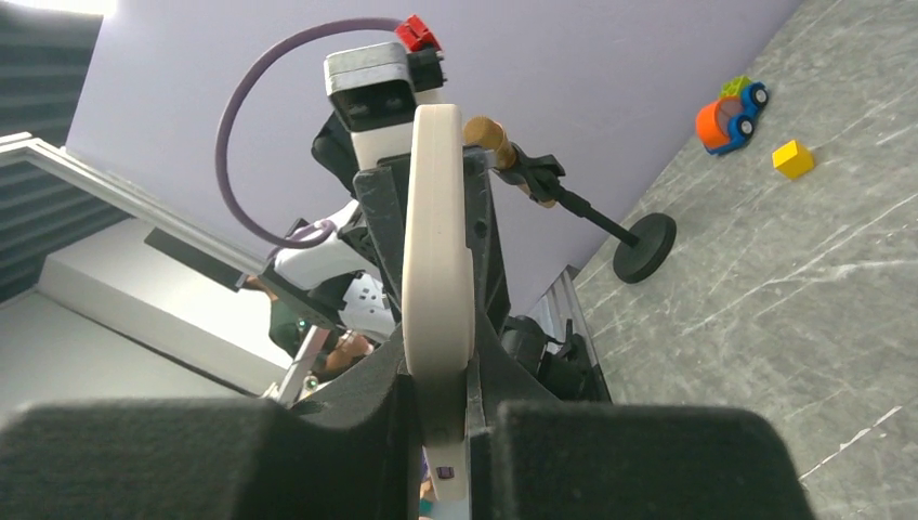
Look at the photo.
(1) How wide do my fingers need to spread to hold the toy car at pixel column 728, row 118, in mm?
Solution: 63 millimetres.
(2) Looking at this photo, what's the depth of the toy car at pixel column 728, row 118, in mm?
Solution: 588 millimetres.
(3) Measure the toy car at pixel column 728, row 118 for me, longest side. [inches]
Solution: 3.5 inches.
